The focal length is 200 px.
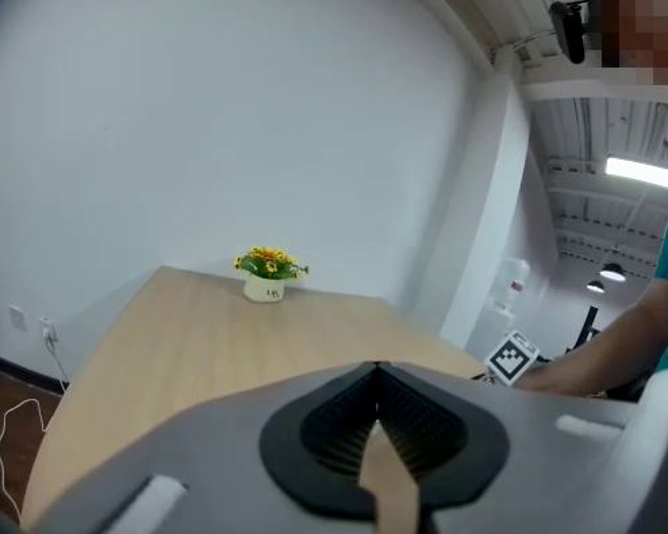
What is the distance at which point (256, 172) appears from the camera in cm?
63.7

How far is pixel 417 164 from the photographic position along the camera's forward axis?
0.873 meters

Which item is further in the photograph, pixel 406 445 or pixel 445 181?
pixel 445 181

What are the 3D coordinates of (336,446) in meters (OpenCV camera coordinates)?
(-0.002, 0.076, 0.071)

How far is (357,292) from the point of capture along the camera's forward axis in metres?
0.951

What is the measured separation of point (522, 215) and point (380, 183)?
1.937m

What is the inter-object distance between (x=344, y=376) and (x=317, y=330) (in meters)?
0.473

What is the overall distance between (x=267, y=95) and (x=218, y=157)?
261 mm

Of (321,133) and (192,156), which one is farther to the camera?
(321,133)

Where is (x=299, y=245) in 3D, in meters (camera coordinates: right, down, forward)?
(-0.131, -0.082, 0.776)

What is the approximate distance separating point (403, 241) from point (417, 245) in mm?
108

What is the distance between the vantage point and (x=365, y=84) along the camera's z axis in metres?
0.660

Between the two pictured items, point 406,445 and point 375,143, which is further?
point 375,143

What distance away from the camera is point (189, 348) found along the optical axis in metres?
0.329

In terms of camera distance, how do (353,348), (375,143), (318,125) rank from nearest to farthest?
(353,348)
(318,125)
(375,143)

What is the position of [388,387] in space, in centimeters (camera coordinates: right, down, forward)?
(2.6, 6.1, 9.1)

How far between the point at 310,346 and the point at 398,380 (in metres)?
0.414

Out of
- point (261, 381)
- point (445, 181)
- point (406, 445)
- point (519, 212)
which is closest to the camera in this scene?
point (406, 445)

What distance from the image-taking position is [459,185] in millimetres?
990

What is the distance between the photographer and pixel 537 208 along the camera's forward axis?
5.719 feet

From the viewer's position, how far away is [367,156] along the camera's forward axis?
0.769 m

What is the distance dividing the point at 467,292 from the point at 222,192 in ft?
3.995

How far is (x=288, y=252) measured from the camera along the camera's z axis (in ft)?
2.515
